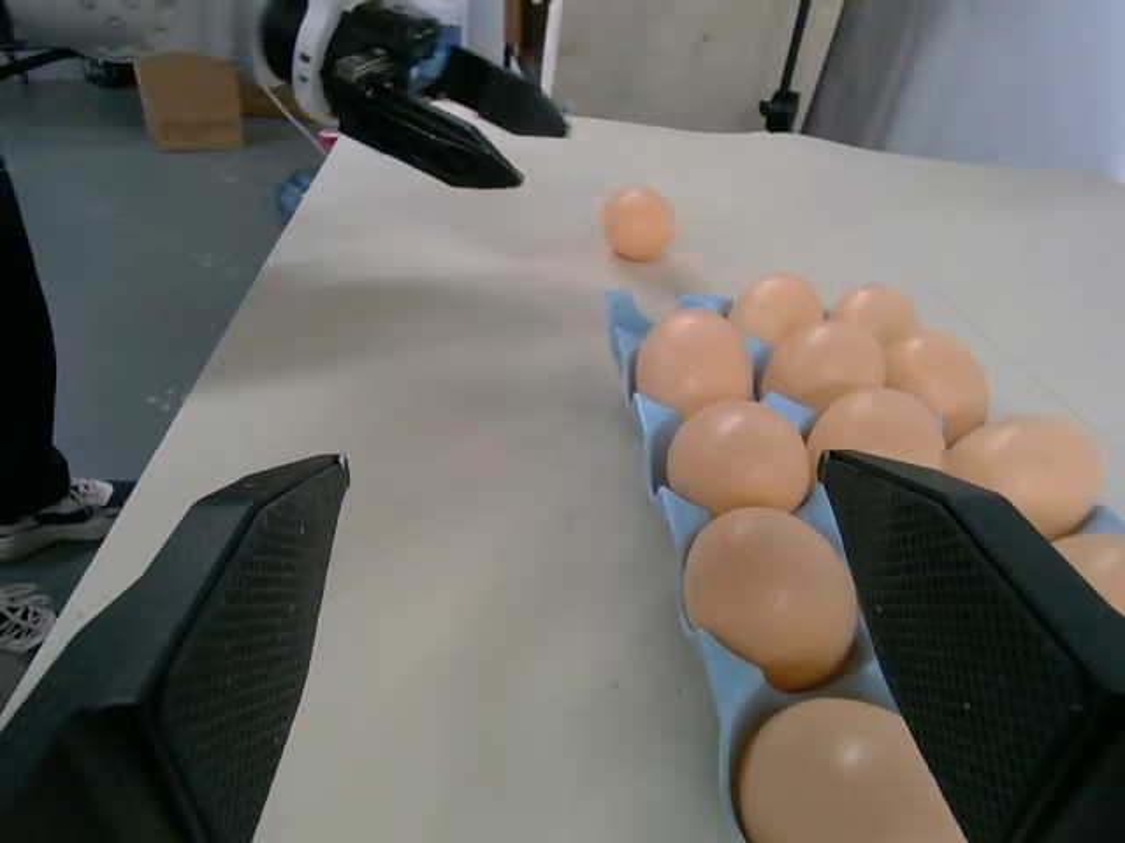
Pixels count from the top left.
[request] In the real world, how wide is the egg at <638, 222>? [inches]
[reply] About 1.7in, judging by the image.
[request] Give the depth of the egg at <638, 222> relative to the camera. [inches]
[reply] I'd estimate 15.9in.
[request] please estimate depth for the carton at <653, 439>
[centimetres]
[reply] I'd estimate 22.8cm.
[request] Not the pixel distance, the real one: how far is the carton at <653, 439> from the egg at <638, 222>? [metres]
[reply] Somewhere around 0.214m.
